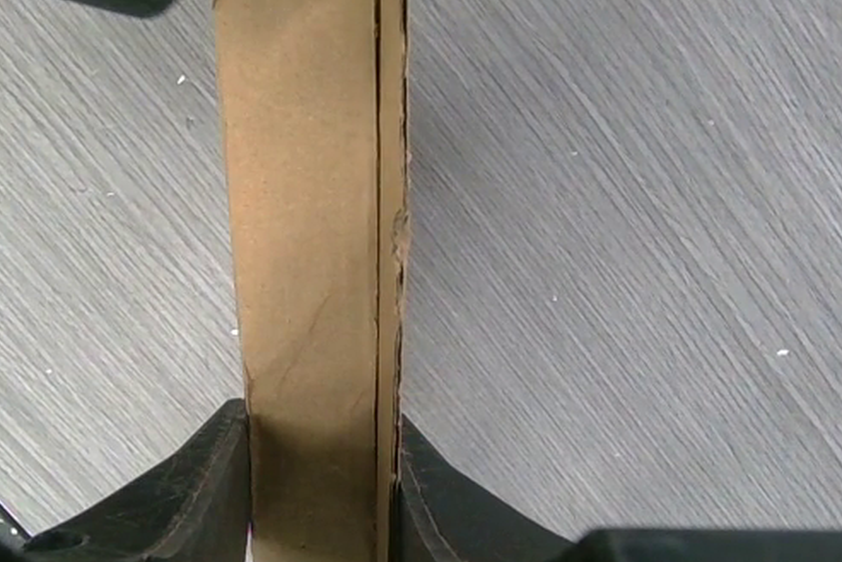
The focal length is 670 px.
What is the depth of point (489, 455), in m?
0.27
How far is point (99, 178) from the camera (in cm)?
24.9
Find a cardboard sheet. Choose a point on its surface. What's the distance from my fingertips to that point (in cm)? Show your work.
Where the fingertips would meet: at (314, 418), depth: about 14.9 cm
Cardboard sheet: at (308, 0), depth: about 10.5 cm
Ahead = object depth - fingertip depth = 10.5 - 14.9 = -4.4 cm
Right of the fingertips: about 0.0 cm
Down from the fingertips: about -7.1 cm
Distance = sqrt(ahead^2 + right^2 + down^2) = sqrt((-4.4)^2 + 0.0^2 + (-7.1)^2) = 8.4 cm
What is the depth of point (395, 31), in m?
0.10
